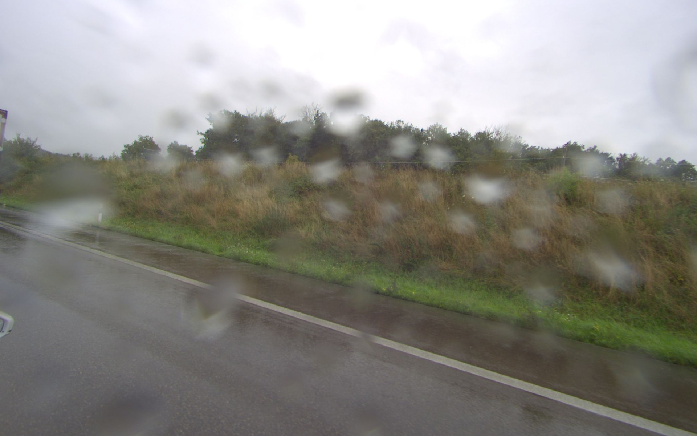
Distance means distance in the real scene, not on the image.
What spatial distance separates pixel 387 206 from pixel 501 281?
5.32 metres

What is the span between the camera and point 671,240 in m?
10.5

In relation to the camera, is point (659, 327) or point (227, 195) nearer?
point (659, 327)

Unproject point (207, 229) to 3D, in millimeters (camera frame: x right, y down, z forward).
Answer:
(-7046, 54, 17754)

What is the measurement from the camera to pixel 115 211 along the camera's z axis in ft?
74.3

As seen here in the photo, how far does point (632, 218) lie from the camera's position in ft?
39.2

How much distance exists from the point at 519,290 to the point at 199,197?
1748cm

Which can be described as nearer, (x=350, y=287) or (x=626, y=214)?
(x=350, y=287)

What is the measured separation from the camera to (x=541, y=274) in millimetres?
10840

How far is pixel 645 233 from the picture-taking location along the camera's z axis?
10610 millimetres

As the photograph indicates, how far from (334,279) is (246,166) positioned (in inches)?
646

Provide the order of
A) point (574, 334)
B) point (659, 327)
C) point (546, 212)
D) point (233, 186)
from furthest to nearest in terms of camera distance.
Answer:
point (233, 186) > point (546, 212) > point (659, 327) > point (574, 334)

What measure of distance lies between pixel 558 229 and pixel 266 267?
9.28m

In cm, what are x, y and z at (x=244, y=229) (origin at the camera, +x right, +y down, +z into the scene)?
(-501, 7, 1706)

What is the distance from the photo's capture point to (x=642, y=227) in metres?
11.3

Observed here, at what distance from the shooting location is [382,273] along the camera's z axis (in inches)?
464

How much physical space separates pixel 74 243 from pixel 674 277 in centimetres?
1673

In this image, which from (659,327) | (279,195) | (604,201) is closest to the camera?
(659,327)

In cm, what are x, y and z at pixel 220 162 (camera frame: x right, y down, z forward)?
(-1000, -484, 2757)

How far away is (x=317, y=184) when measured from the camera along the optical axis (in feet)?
62.9

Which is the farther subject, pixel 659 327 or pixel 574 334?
pixel 659 327

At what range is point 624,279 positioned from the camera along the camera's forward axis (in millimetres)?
9838

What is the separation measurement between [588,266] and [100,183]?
32795mm
